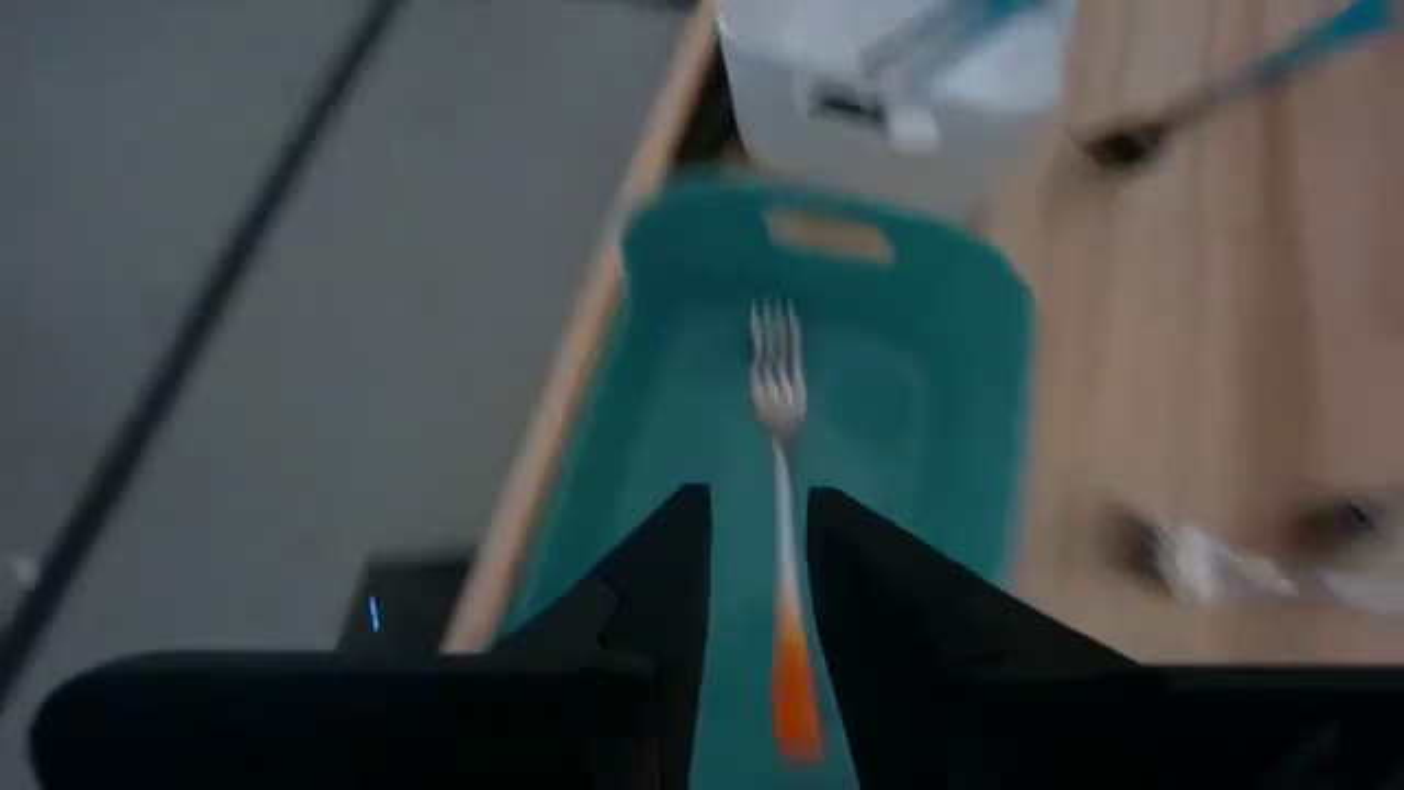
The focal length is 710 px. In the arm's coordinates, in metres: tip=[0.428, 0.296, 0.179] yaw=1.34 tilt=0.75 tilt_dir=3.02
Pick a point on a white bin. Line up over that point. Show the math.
White bin: at (918, 150)
Going straight down, the gripper lands at: (782, 628)
Offset right in the picture ≈ 0.065 m
Offset up in the picture ≈ 0.186 m
Picture right, in the arm's axes = (cos(yaw), sin(yaw)) = (cos(1.34), sin(1.34)) = (0.229, 0.973)
Picture up, in the arm's axes = (-sin(yaw), cos(yaw)) = (-0.973, 0.229)
Move = offset right × picture right + offset up × picture up = 0.065 × (0.229, 0.973) + 0.186 × (-0.973, 0.229) = (-0.166, 0.106) m
Target = tip + move = (0.428, 0.296) + (-0.166, 0.106) = (0.262, 0.402) m
Length of the move = √((-0.166)² + 0.106²) = 0.197 m
Lined up to begin with (within 0.02 m)? 0.197 ≥ 0.02, so no
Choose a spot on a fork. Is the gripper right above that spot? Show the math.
Fork: at (777, 354)
Going straight down, the gripper lands at: (782, 628)
Offset right in the picture ≈ 0.003 m
Offset up in the picture ≈ 0.109 m
Picture right, in the arm's axes = (cos(yaw), sin(yaw)) = (cos(1.34), sin(1.34)) = (0.229, 0.973)
Picture up, in the arm's axes = (-sin(yaw), cos(yaw)) = (-0.973, 0.229)
Move = offset right × picture right + offset up × picture up = 0.003 × (0.229, 0.973) + 0.109 × (-0.973, 0.229) = (-0.105, 0.028) m
Target = tip + move = (0.428, 0.296) + (-0.105, 0.028) = (0.323, 0.324) m
Length of the move = √((-0.105)² + 0.028²) = 0.109 m
Lined up (within 0.02 m)? 0.109 ≥ 0.02, so no
